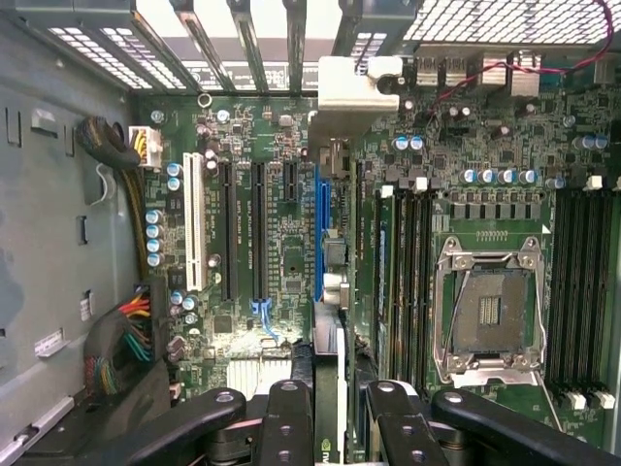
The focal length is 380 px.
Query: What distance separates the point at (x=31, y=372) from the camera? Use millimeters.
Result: 152 mm.
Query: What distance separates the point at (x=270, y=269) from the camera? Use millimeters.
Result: 255 mm.
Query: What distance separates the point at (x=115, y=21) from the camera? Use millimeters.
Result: 141 mm.
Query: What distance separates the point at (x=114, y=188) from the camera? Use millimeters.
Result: 204 mm.
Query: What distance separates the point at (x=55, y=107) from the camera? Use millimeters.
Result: 168 mm.
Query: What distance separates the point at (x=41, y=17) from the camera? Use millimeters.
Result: 138 mm.
